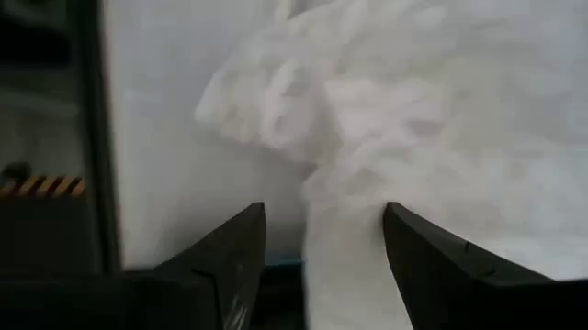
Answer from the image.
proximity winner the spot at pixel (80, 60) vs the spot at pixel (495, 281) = spot at pixel (495, 281)
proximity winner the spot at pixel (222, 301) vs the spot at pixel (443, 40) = spot at pixel (222, 301)
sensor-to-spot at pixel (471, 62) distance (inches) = 5.8
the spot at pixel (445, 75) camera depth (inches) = 5.8
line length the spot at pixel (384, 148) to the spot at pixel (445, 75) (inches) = 1.9
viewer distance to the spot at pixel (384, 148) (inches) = 5.5
